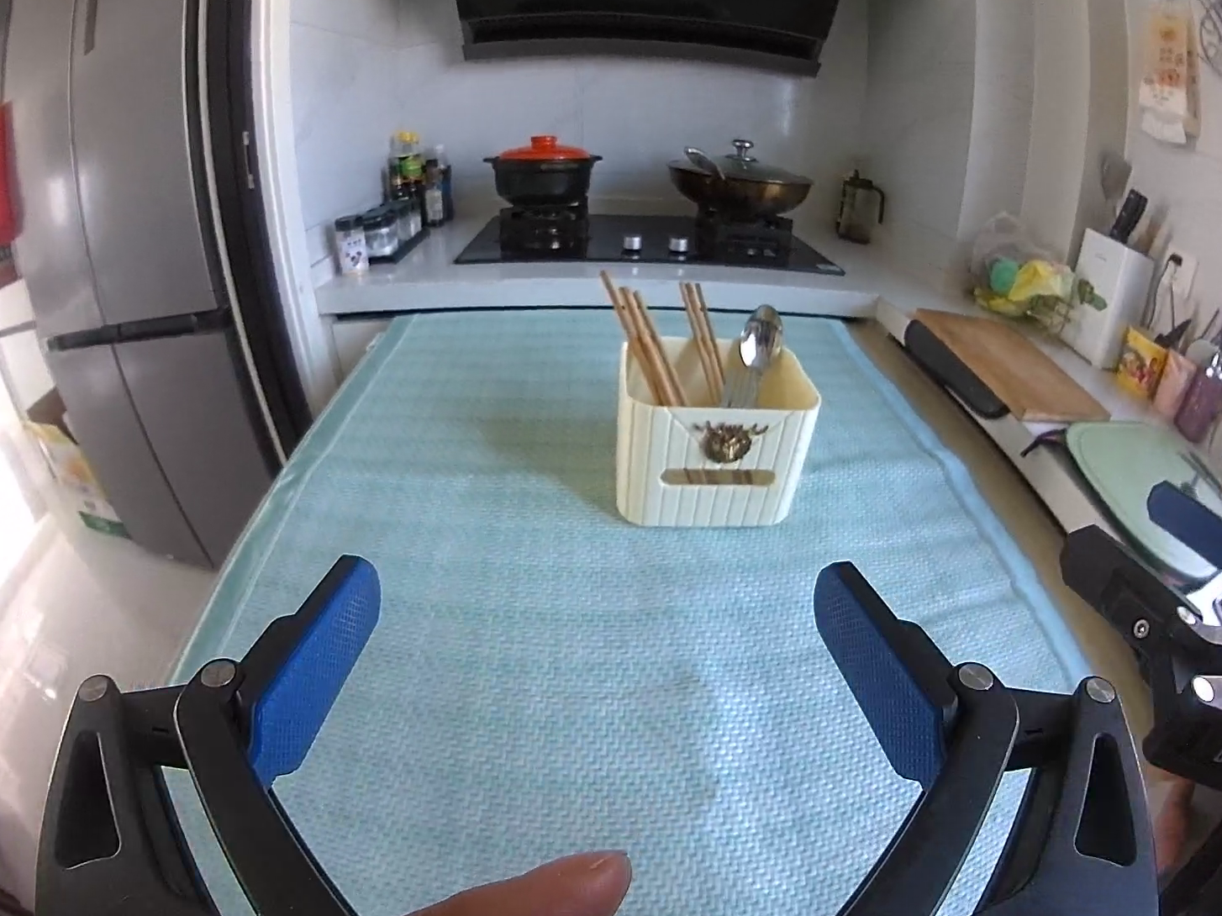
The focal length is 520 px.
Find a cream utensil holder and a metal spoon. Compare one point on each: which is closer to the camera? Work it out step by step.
Cream utensil holder: at (703, 464), depth ≈ 40.3 cm
Metal spoon: at (764, 335), depth ≈ 45.7 cm
Comparison: 40.3 < 45.7
Answer: cream utensil holder
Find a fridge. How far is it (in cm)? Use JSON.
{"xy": [166, 373], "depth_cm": 83.8}
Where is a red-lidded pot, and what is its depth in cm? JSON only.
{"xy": [549, 172], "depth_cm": 94.3}
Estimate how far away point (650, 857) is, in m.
0.211
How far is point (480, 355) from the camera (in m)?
0.716
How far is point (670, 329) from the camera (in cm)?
78.4
